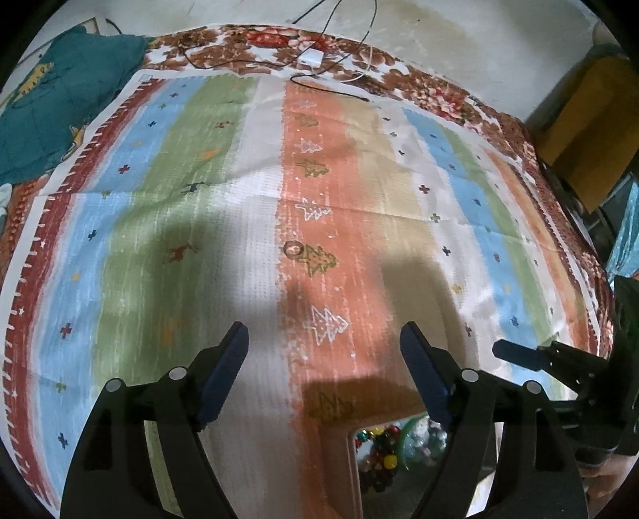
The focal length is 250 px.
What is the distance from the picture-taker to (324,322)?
225 mm

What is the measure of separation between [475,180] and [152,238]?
615mm

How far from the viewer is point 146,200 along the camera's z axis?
0.23 m

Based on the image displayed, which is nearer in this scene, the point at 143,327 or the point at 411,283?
the point at 143,327

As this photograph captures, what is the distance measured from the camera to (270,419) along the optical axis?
0.17 m

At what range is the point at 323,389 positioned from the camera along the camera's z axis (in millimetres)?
194

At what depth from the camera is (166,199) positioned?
0.766 ft

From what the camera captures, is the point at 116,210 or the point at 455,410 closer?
the point at 455,410

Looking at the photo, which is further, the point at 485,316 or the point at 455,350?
the point at 485,316

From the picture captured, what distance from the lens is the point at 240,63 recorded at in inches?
17.97

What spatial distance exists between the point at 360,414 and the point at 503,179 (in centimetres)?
75.2

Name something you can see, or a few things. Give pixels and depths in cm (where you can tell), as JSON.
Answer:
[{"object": "yellow garment", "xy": [587, 108]}, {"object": "bead bracelet", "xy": [379, 456]}, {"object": "striped cloth", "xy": [360, 191], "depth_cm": 32.5}, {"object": "teal pillow", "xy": [51, 100]}, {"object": "square metal tin", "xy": [356, 471], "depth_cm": 11.2}]

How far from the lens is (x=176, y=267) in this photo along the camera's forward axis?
205 millimetres

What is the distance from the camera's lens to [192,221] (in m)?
0.23

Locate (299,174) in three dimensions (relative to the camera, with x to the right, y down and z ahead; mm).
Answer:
(-32, -116, 302)

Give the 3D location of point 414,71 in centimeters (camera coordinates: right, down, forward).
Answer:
(33.9, -71.8, 65.9)

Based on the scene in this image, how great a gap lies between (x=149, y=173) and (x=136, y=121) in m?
0.17

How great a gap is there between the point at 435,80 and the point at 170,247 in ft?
3.41
